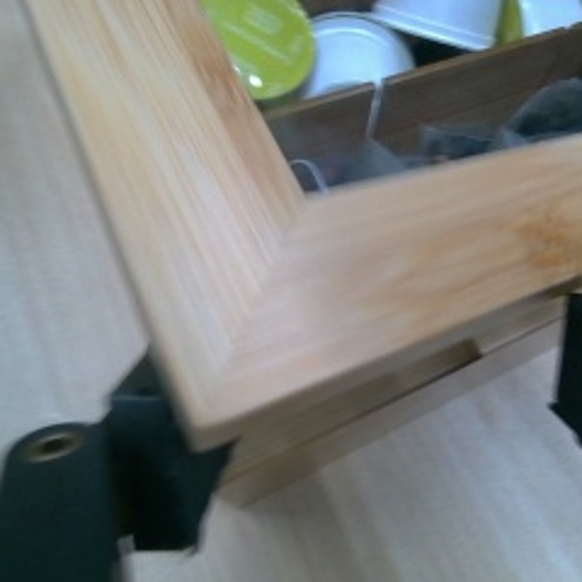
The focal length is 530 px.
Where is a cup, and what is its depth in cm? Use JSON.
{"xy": [471, 30], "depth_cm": 18.0}
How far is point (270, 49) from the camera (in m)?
0.156
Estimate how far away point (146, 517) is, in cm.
6.9
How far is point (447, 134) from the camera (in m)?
0.169
